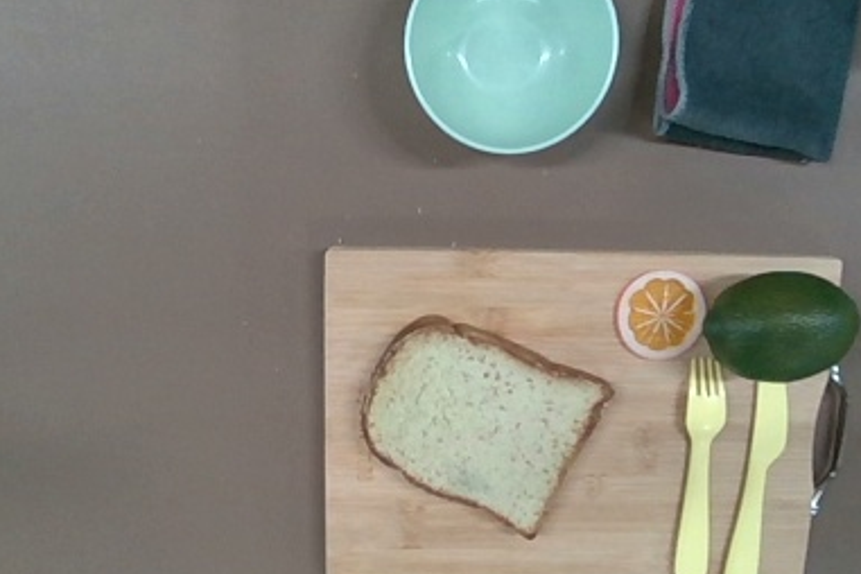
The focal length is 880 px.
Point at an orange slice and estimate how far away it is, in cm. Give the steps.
Position in the image: (658, 308)
Endpoints: (662, 272), (662, 358)
Size in the image = 358 - 272 = 86 px
True size ≈ 5.5 cm
Distance = focal length * true size / size in the image = 880 * 5.5 / 86 = 56.3 cm
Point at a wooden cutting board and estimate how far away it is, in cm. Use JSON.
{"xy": [398, 538], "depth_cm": 59.6}
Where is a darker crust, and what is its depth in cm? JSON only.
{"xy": [432, 324], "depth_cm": 55.1}
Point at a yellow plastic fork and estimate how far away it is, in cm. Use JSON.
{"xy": [703, 383], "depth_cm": 56.1}
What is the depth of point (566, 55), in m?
0.517
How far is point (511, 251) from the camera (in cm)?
55.5
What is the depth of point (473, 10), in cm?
51.6
